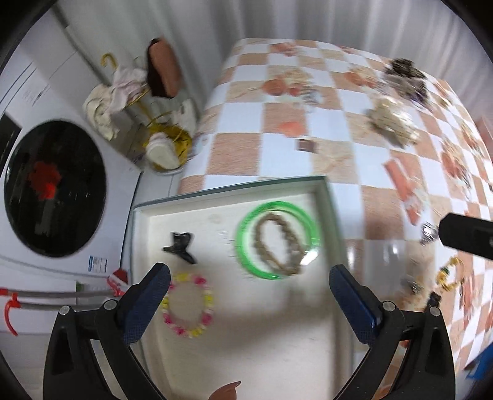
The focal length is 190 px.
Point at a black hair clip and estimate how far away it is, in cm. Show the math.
Pixel: (180, 247)
Edge pixels: (178, 257), (190, 232)
Apparent size = √((190 - 178)² + (257 - 232)²) = 28 px
Actual size ≈ 2.9 cm
Distance = focal length · actual size / apparent size = 190 · 2.9 / 28 = 19.7 cm
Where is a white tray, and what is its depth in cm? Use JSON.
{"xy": [323, 323], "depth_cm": 15.8}
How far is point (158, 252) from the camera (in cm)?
20.2
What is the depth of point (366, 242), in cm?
18.2
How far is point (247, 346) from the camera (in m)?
0.158
